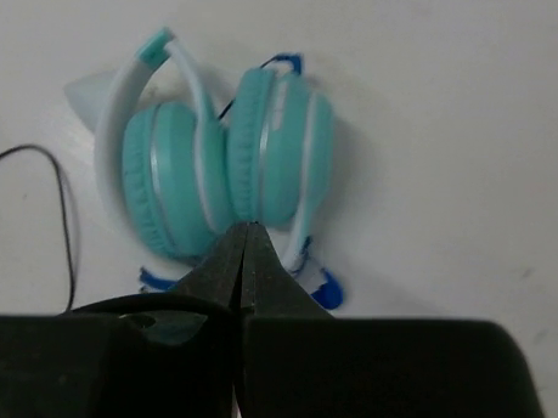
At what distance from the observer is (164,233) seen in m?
0.251

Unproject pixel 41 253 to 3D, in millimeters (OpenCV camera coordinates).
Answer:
(-162, 30, 323)

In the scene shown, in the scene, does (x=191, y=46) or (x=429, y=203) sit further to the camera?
(x=191, y=46)

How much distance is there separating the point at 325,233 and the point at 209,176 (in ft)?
0.313

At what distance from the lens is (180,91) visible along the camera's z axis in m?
0.318

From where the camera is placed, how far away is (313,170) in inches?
9.66

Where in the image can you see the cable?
(24,148)

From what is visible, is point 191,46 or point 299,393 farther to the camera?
point 191,46

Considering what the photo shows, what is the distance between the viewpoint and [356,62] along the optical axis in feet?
1.032

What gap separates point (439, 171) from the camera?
0.303 metres

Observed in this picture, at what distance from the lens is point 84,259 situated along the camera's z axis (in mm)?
320

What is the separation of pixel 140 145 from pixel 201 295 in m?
0.171

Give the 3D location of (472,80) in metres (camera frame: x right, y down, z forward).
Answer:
(0.125, -0.083, 0.306)

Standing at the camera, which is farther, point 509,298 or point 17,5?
point 17,5

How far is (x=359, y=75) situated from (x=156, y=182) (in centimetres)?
15.6

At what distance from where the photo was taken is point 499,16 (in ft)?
1.012

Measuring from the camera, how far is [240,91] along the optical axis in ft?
0.822

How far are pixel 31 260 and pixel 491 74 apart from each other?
1.088 ft
